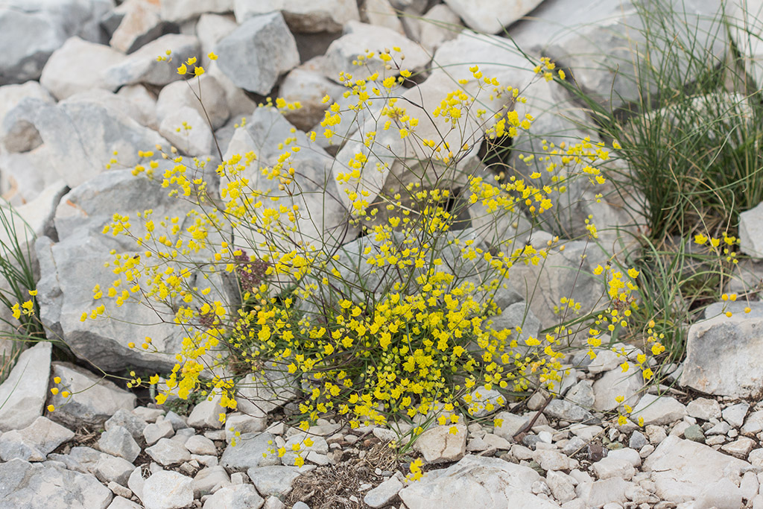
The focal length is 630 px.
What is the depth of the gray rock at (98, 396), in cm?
240.8
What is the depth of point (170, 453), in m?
2.230
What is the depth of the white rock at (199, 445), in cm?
227.5
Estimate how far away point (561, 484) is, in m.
1.937
